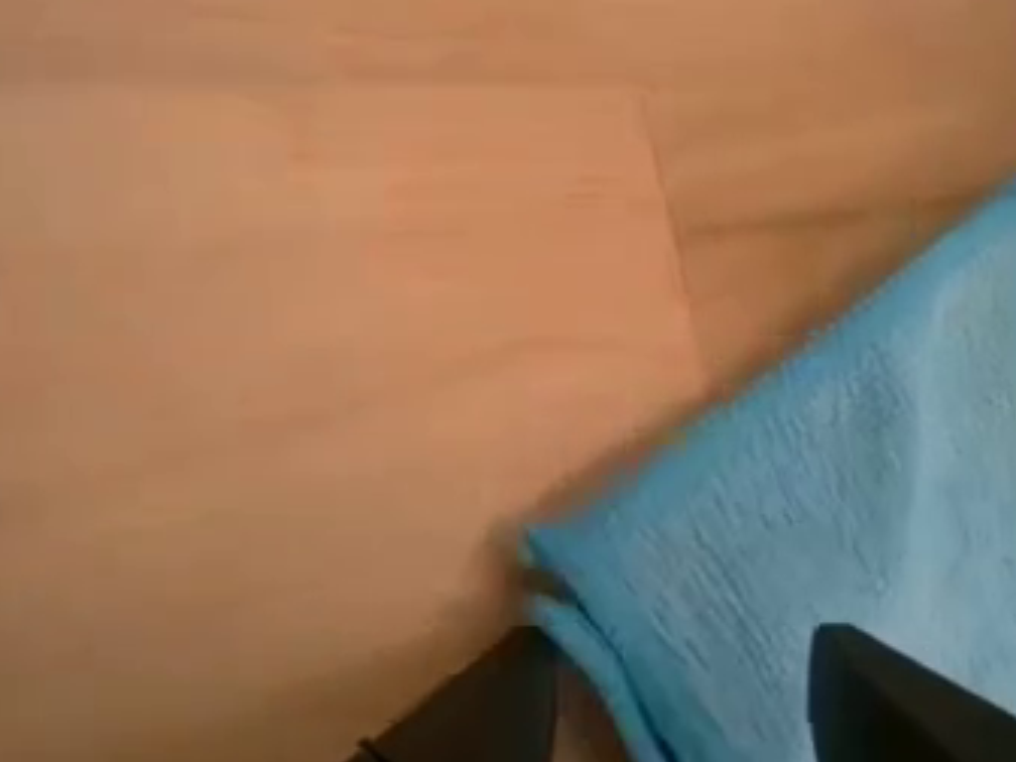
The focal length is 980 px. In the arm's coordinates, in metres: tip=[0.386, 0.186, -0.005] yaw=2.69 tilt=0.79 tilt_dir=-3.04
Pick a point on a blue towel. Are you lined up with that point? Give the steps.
Blue towel: at (957, 491)
Going straight down, the gripper lands at: (663, 660)
Error right in the image ≈ 0.058 m
Error up in the image ≈ 0.019 m
Image right, in the arm's axes = (cos(yaw), sin(yaw)) = (cos(2.69), sin(2.69)) = (-0.900, 0.436)
Image up, in the arm's axes = (-sin(yaw), cos(yaw)) = (-0.436, -0.900)
Move = error right · image right + error up · image up = 0.058 · (-0.900, 0.436) + 0.019 · (-0.436, -0.900) = (-0.060, 0.008) m
Target = tip + move = (0.386, 0.186) + (-0.060, 0.008) = (0.326, 0.194) m
Distance to move = √((-0.060)² + 0.008²) = 0.061 m
Lined up (within 0.02 m)? 0.061 ≥ 0.02, so no
